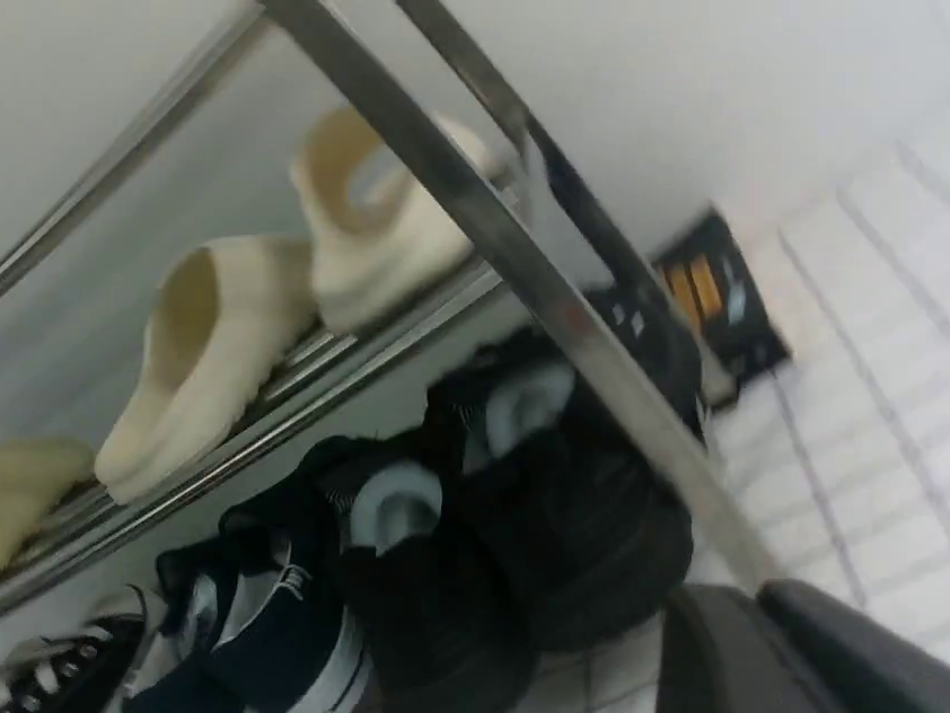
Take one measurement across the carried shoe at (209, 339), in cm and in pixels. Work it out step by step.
Physical size ≈ 17.9 cm
Edges: (101, 481), (287, 238)
Size in pixels = √((287 - 101)² + (481 - 238)²) = 306 px
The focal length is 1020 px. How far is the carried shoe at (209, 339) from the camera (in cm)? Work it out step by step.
Depth = focal length · physical size / size in pixels = 1020 · 17.9 / 306 = 59.7 cm
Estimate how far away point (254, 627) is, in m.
0.533
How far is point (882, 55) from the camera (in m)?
0.699
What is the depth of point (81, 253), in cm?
80.5
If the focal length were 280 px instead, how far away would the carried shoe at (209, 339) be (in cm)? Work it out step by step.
Depth = focal length · physical size / size in pixels = 280 · 17.9 / 306 = 16.4 cm
